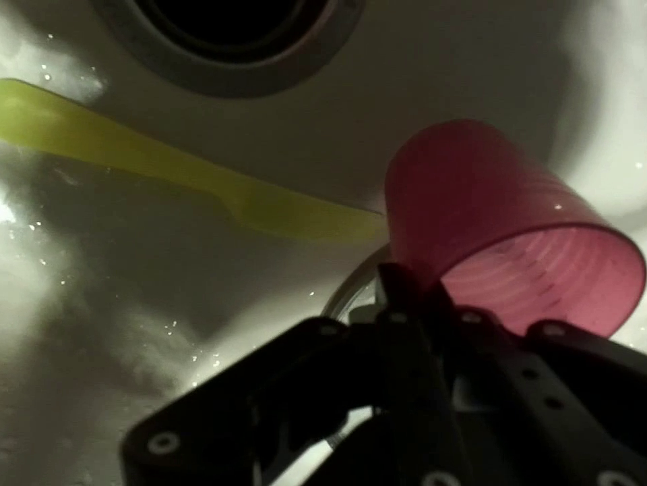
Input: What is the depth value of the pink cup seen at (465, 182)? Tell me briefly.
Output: Looks like 15.1cm.
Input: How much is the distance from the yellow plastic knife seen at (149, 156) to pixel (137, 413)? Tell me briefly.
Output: I'd say 11.8cm.
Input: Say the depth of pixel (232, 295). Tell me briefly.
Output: Around 23.5cm.
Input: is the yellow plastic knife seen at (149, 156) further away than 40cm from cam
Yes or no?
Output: no
